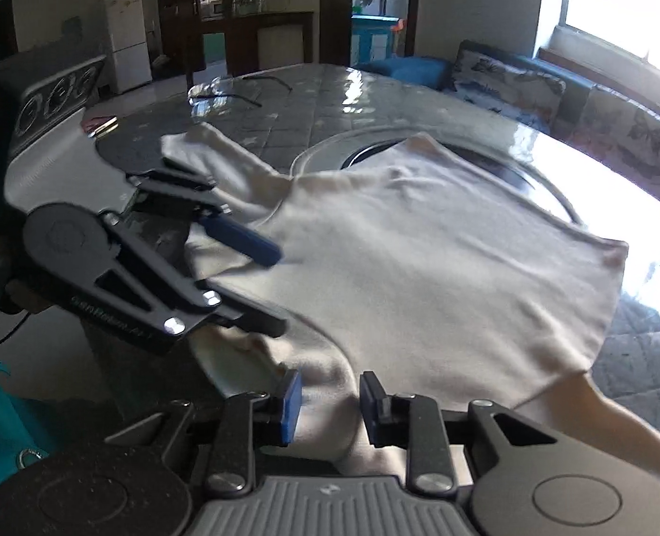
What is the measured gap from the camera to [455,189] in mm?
335

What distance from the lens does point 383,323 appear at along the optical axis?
0.206m

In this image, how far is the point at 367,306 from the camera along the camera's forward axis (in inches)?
8.47

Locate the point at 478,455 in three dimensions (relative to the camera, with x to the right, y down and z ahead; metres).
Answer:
(0.036, 0.044, 0.070)

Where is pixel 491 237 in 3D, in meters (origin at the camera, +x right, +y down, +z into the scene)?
(0.138, -0.028, 0.280)

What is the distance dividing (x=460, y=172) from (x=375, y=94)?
1.027 ft

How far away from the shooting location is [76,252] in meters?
0.121

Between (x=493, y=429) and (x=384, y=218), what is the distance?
234 mm

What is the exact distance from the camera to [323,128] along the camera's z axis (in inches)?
17.42

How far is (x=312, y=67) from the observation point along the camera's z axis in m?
0.762

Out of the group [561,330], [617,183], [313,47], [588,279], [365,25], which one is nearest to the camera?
[561,330]

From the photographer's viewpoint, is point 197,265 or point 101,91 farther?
point 101,91

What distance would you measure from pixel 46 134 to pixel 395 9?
4433 mm

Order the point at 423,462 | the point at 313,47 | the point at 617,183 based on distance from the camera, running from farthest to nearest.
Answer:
1. the point at 313,47
2. the point at 617,183
3. the point at 423,462

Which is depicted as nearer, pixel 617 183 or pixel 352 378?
pixel 352 378

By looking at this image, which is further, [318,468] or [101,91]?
[101,91]

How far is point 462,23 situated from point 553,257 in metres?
2.084

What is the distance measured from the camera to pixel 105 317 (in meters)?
0.118

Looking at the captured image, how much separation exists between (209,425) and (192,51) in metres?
4.335

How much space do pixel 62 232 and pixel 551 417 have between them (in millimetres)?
258

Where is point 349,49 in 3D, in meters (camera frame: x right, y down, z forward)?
(0.167, -1.861, 2.575)

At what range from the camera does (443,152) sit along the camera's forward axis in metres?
0.389

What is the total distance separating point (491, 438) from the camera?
6.6 centimetres
